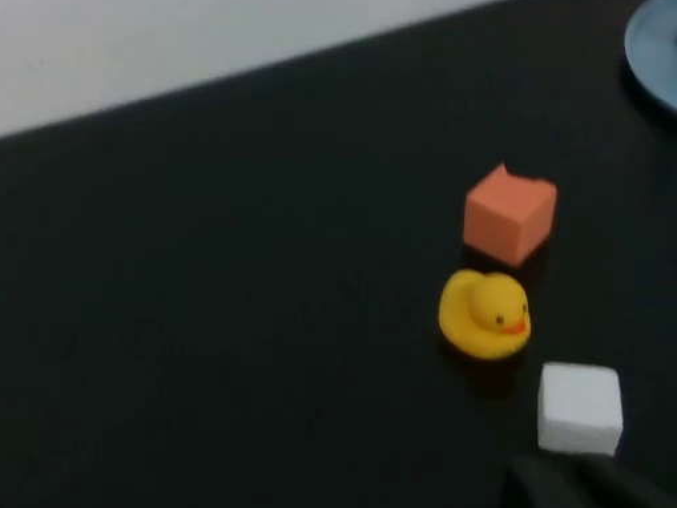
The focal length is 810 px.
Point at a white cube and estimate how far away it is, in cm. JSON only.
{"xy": [580, 406], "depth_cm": 39.2}
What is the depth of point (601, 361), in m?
0.437
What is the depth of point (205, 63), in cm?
65.5
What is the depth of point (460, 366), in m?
0.449
